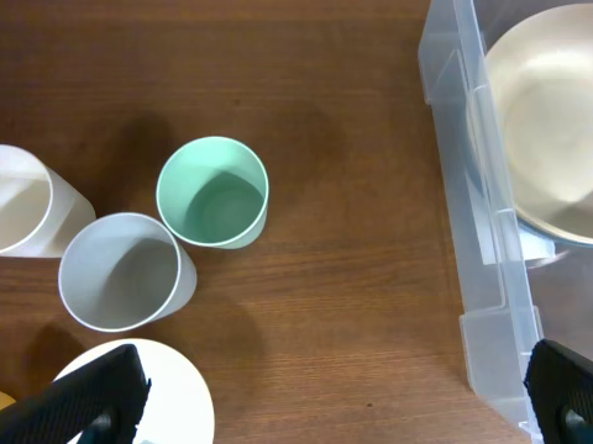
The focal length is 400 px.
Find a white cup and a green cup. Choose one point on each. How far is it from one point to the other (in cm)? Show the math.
White cup: at (126, 267), depth ≈ 32.3 cm
Green cup: at (211, 189), depth ≈ 34.6 cm
Offset across the image ≈ 9.0 cm
Depth offset = 34.6 − 32.3 = 2.3 cm
Straight-line distance = √(offset across the image² + depth offset²) = √(9.0² + 2.3²) = 9.3 cm
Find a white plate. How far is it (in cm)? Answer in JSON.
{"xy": [176, 423], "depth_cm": 30.6}
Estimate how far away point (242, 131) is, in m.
0.377
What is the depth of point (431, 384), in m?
0.339
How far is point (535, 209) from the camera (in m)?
0.367
